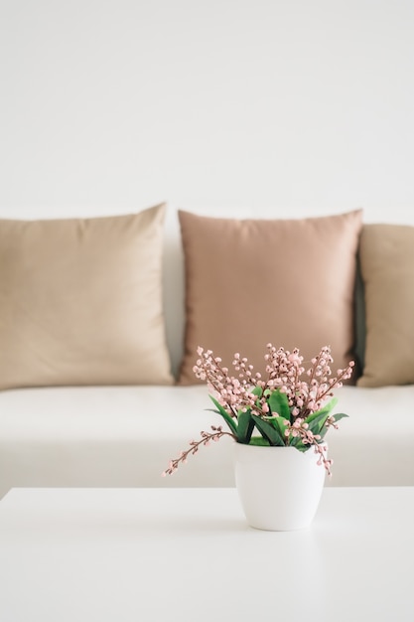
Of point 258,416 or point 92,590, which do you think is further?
point 258,416

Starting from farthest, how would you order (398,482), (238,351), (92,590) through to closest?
(238,351) → (398,482) → (92,590)

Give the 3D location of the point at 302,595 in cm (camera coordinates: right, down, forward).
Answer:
(11, 33, 92)

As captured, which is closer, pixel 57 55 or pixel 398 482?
pixel 398 482

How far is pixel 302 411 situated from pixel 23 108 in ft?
7.51

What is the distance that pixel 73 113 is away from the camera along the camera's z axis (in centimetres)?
309

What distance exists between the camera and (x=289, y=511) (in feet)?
3.86

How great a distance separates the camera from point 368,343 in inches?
99.0

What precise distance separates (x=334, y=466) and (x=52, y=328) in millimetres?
1021

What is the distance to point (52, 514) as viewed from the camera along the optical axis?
1279 millimetres

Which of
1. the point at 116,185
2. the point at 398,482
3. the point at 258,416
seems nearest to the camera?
the point at 258,416

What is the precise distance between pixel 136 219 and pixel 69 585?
1.77 m

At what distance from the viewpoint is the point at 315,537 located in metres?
1.15

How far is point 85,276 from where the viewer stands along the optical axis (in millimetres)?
2508

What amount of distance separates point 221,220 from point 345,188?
0.69m

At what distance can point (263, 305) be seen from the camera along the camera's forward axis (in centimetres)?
248

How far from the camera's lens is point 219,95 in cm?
310

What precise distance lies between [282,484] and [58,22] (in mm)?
2447

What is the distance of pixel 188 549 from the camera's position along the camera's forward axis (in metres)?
1.10

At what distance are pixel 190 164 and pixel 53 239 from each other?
2.46 feet

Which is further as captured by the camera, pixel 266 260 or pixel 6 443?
pixel 266 260

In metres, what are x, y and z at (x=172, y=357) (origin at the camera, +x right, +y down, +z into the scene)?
(-0.12, 0.16, 2.70)

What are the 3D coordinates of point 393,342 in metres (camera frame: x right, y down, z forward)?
(0.57, 0.10, 2.45)
